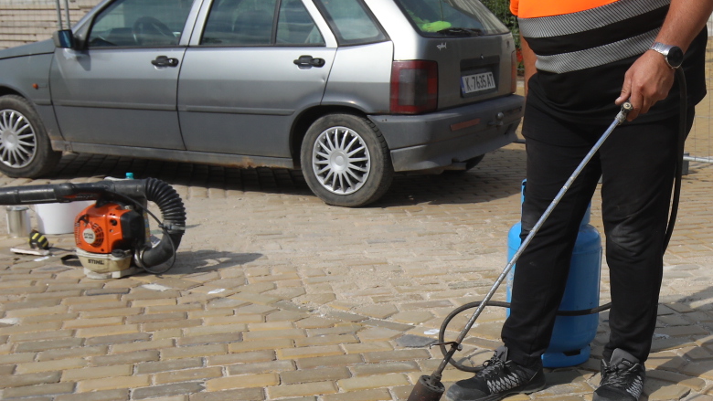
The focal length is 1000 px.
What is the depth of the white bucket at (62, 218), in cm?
589.5
